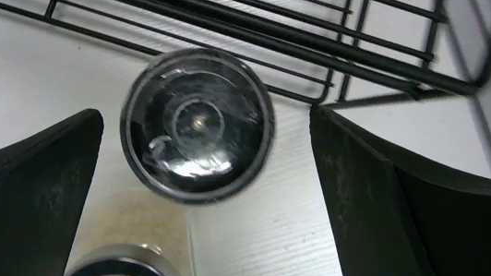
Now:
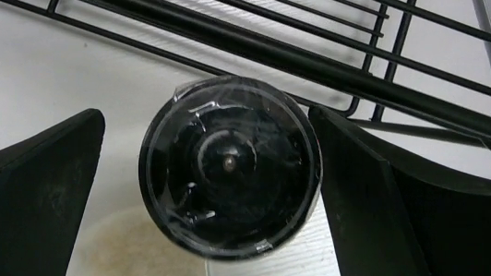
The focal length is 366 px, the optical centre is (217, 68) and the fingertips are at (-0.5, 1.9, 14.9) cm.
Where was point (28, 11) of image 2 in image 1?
[27, 18]
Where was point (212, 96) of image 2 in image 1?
[180, 64]
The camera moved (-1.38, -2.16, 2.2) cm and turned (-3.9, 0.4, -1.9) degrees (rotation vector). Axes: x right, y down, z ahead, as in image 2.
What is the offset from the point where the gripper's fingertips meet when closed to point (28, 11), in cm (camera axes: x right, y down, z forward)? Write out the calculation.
Same point in image 1: (27, 18)
Lens distortion: small
Corrected for the turn = (27, 18) rotated by (3.9, -0.4, 1.9) degrees = (24, -14)
Parallax in y = -14 - 11 = -25 px
Pixels from centre = -14 - 68 = -82 px
Depth = (focal length * move down - pixels from centre * move ahead) / parallax = (366 * (-2.16) - (-82) * 2.2) / (-25) = (-790.56 - (-180.4)) / (-25) = -610.16 / (-25) = 24.4 cm
Right of the camera: about -12.8 cm
Down from the camera: about -3.8 cm
Offset = (right, down, depth) - fingertips = (-12.8, -3.8, 24.4) - (-0.5, 1.9, 14.9) = (-12.3, -5.7, 9.5) cm
Would closing now pinch that exact spot? no
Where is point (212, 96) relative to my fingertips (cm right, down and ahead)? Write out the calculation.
Same point in image 1: (180, 64)
Lens distortion: small
Corrected for the turn = (180, 64) rotated by (3.9, -0.4, 1.9) degrees = (178, 38)
Parallax in y = 38 - 96 = -58 px
Pixels from centre = 38 - 68 = -30 px
Depth = (focal length * move down - pixels from centre * move ahead) / parallax = (366 * (-2.16) - (-30) * 2.2) / (-58) = (-790.56 - (-66)) / (-58) = -724.56 / (-58) = 12.5 cm
Right of the camera = (x - centre x) * depth / focal length = (212 - 217) * 12.5 / 366 = -0.2 cm
Down from the camera = (y - centre y) * depth / focal length = (96 - 68) * 12.5 / 366 = 1.0 cm
Offset = (right, down, depth) - fingertips = (-0.2, 1.0, 12.5) - (-0.5, 1.9, 14.9) = (0.3, -0.9, -2.4) cm
Would closing now pinch that exact spot? no
